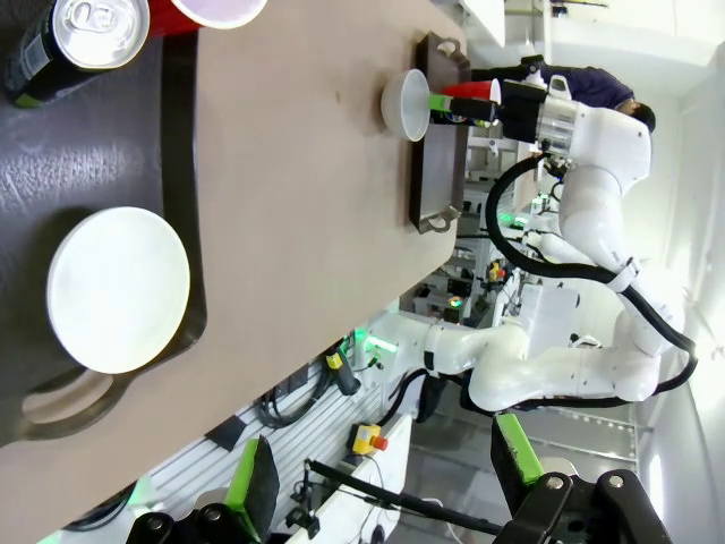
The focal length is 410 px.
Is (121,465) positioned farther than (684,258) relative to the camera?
No

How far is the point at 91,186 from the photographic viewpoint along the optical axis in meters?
0.27

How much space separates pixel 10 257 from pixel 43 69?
0.14 metres

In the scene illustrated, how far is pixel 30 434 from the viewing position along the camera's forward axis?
0.776ft

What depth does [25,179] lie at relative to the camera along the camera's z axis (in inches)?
8.39

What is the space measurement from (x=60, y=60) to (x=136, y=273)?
17.1 centimetres

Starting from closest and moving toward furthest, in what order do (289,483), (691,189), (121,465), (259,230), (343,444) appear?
1. (121,465)
2. (259,230)
3. (289,483)
4. (343,444)
5. (691,189)

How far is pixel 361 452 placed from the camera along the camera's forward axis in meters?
1.31

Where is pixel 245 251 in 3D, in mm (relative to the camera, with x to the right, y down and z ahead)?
(-131, -36, 484)

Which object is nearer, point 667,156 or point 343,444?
point 343,444

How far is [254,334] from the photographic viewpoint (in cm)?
54.2

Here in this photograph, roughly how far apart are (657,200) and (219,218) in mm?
6062

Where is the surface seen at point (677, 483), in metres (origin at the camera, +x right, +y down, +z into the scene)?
(3.238, 2.019, 2.803)

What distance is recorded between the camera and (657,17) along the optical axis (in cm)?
329.6

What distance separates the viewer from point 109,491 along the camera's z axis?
0.34 meters

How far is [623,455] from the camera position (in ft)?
13.20

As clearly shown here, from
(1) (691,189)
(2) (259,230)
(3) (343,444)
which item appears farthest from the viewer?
(1) (691,189)

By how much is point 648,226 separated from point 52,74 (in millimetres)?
6334

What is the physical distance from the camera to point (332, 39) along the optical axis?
1.730ft

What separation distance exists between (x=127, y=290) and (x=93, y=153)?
110 millimetres

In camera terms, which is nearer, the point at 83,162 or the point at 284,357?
the point at 83,162

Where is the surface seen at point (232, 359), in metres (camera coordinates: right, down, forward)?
(-0.156, 0.102, 0.510)

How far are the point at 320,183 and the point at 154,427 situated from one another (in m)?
0.41
